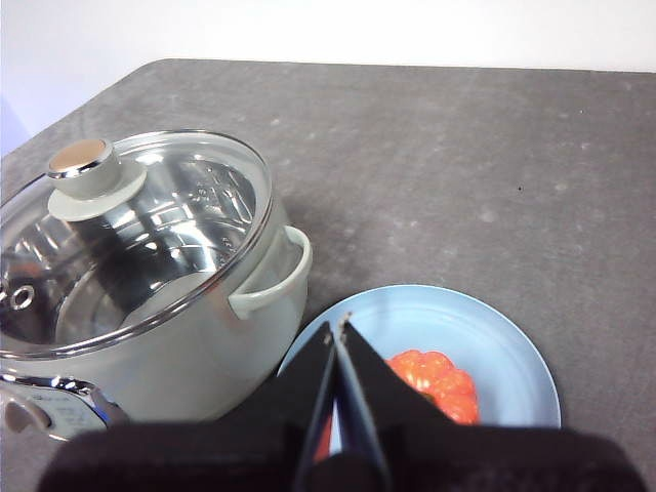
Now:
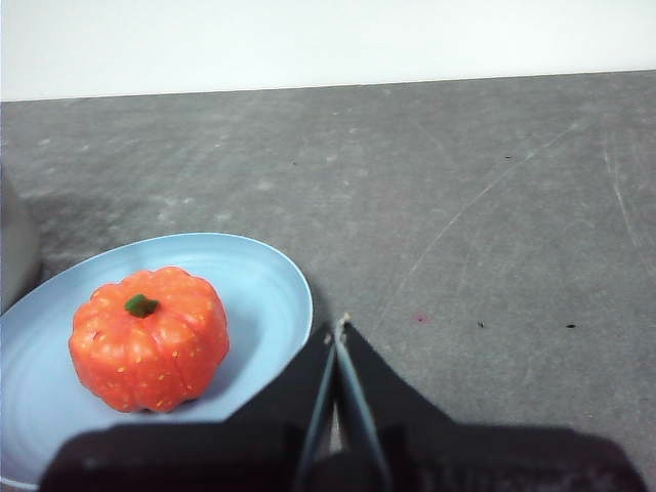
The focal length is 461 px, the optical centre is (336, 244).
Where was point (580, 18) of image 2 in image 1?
out of view
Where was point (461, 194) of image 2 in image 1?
out of view
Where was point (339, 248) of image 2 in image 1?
[574, 321]
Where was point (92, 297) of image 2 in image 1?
hidden
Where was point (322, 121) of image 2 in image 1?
[548, 126]
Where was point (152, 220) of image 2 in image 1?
[383, 244]
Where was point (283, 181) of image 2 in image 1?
[508, 214]
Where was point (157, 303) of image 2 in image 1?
[433, 399]
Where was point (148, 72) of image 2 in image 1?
[362, 42]
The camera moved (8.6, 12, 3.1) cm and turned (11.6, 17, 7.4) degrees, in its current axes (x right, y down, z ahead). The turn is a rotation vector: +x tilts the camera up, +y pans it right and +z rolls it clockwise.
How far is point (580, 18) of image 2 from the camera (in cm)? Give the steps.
In image 1: out of view, so can't triangulate
Depth by eye ~ 64.2 cm
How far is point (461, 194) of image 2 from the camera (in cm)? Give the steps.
In image 1: out of view, so can't triangulate
Depth by eye ~ 42.2 cm
